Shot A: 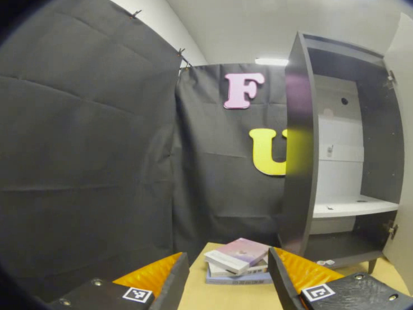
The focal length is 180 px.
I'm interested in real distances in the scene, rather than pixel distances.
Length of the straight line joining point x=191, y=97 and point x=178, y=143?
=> Roughly 40.8 centimeters.
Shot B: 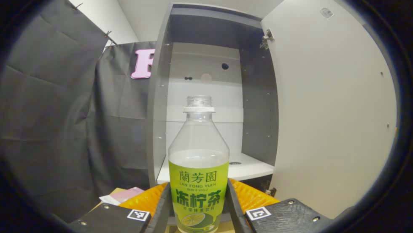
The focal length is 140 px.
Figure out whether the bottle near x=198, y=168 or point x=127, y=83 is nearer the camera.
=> The bottle near x=198, y=168.
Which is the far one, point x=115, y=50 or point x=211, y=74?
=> Point x=115, y=50.
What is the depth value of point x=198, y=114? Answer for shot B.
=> Roughly 12.6 centimeters.
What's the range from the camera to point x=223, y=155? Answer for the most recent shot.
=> Roughly 11.8 centimeters.
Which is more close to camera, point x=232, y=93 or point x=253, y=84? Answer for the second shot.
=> Point x=253, y=84.
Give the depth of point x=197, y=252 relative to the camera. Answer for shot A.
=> Roughly 104.4 centimeters.
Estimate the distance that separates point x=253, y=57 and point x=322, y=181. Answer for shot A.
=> Roughly 320.4 centimeters.
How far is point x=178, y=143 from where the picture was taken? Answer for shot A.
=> Roughly 119.8 centimeters.
